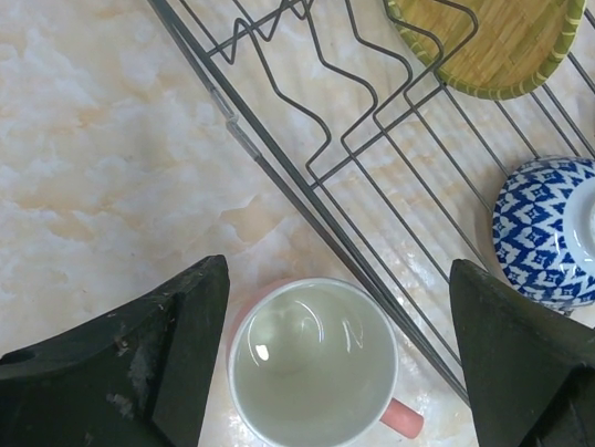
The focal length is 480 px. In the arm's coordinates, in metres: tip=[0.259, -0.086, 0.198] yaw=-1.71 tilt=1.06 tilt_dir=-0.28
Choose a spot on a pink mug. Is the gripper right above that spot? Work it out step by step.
Pink mug: pixel (312, 364)
Where the gripper would land: (290, 280)
Offset right in the picture: about 0.029 m
Offset up in the picture: about -0.051 m
Picture right, in the arm's axes = (cos(yaw), sin(yaw)) = (cos(-1.71), sin(-1.71)) = (-0.139, -0.990)
Picture up, in the arm's axes = (-sin(yaw), cos(yaw)) = (0.990, -0.139)
Move = offset right * picture right + offset up * picture up = 0.029 * (-0.139, -0.990) + (-0.051) * (0.990, -0.139) = (-0.055, -0.022) m
Goal = tip + move = (0.259, -0.086) + (-0.055, -0.022) = (0.204, -0.108) m
Distance to move = sqrt((-0.055)^2 + (-0.022)^2) = 0.059 m
Lined up (within 0.02 m)? 0.059 >= 0.02, so no
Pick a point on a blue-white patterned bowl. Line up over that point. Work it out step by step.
Blue-white patterned bowl: pixel (570, 212)
Where the gripper would land: (290, 280)
Offset right in the picture: about 0.186 m
Offset up in the picture: about 0.046 m
Picture right, in the arm's axes = (cos(yaw), sin(yaw)) = (cos(-1.71), sin(-1.71)) = (-0.139, -0.990)
Picture up, in the arm's axes = (-sin(yaw), cos(yaw)) = (0.990, -0.139)
Move = offset right * picture right + offset up * picture up = 0.186 * (-0.139, -0.990) + 0.046 * (0.990, -0.139) = (0.020, -0.191) m
Goal = tip + move = (0.259, -0.086) + (0.020, -0.191) = (0.279, -0.277) m
Distance to move = sqrt(0.020^2 + (-0.191)^2) = 0.192 m
Lined up already (within 0.02 m)? 0.192 >= 0.02, so no
